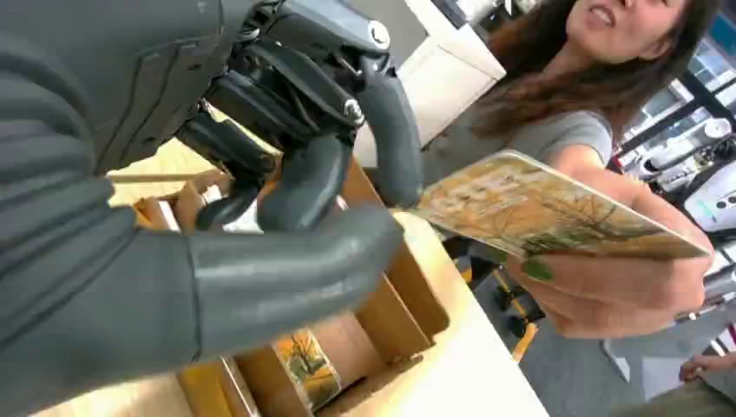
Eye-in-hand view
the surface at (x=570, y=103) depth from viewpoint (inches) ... 25.4
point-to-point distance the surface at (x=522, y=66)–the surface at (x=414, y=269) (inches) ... 19.2
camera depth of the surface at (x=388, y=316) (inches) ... 16.3
